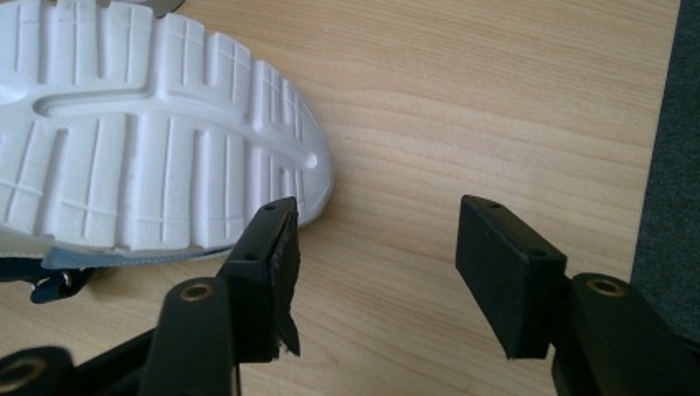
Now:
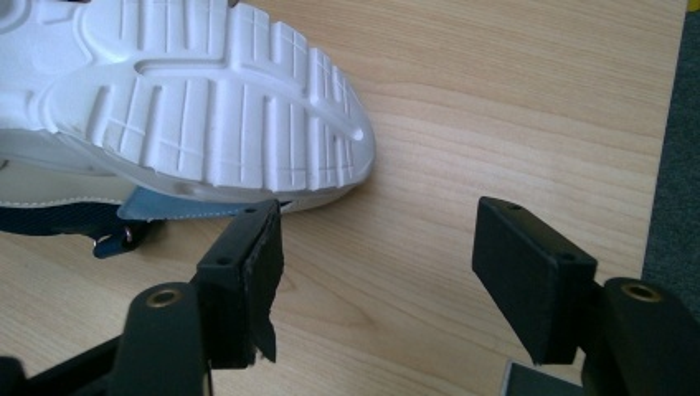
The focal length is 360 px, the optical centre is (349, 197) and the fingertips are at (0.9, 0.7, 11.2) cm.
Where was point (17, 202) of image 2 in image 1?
out of view
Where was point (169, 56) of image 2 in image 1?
[77, 90]
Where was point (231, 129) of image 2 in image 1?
[152, 177]
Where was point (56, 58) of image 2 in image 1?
out of view
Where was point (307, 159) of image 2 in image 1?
[247, 202]
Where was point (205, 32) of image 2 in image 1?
[124, 54]
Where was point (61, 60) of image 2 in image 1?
out of view
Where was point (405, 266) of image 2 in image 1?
[372, 299]
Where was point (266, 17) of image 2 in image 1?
[201, 29]
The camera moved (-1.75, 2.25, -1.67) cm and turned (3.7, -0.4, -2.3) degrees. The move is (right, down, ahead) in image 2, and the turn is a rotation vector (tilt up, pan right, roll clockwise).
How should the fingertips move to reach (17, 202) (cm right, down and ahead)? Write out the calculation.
Match in image 1: out of view, so can't triangulate
Depth ~ 13.8 cm
Right of the camera ~ -12.9 cm
Down from the camera ~ 0.2 cm
Offset = (right, down, depth) - fingertips = (-12.9, 0.2, 13.8) - (0.9, 0.7, 11.2) = (-13.8, -0.5, 2.6) cm
Between the fingers? no
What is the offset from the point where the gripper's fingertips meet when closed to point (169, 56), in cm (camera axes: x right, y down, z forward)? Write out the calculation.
Match in image 1: (77, 90)
Lens distortion: small
Without the rotation = (77, 90) rotated by (-3.7, 0.4, 2.3) degrees = (90, 105)
Parallax in x = 90 - 169 = -79 px
Pixels from centre = 90 - 349 = -259 px
Depth = (focal length * move right - pixels from centre * move ahead) / parallax = (360 * (-1.75) - (-259) * (-1.67)) / (-79) = (-630 - 432.53) / (-79) = -1062.53 / (-79) = 13.4 cm
Right of the camera = (x - centre x) * depth / focal length = (169 - 349) * 13.4 / 360 = -6.7 cm
Down from the camera = (y - centre y) * depth / focal length = (56 - 197) * 13.4 / 360 = -5.2 cm
Offset = (right, down, depth) - fingertips = (-6.7, -5.2, 13.4) - (0.9, 0.7, 11.2) = (-7.6, -5.9, 2.2) cm
Between the fingers? no
